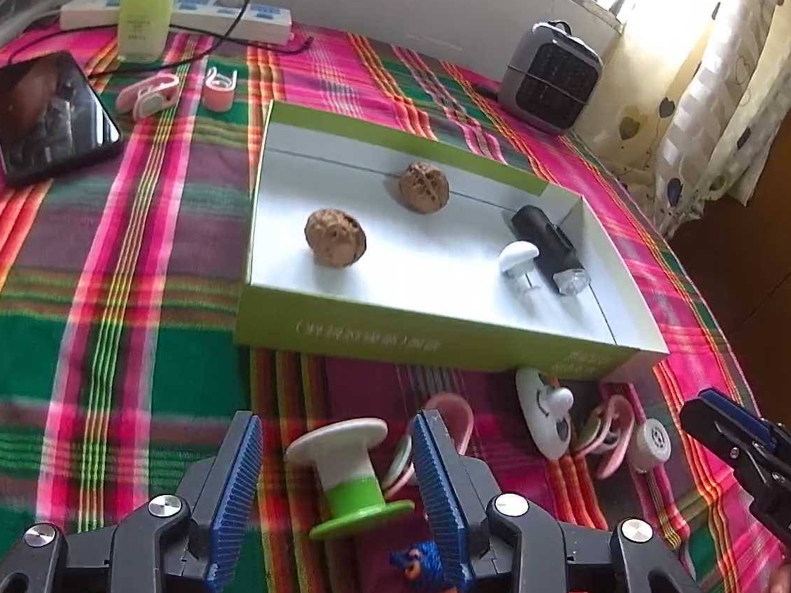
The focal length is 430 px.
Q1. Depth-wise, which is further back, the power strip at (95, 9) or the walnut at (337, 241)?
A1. the power strip

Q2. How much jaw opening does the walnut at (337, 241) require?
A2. 2.7 cm

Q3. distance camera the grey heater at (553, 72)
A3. 41.7 cm

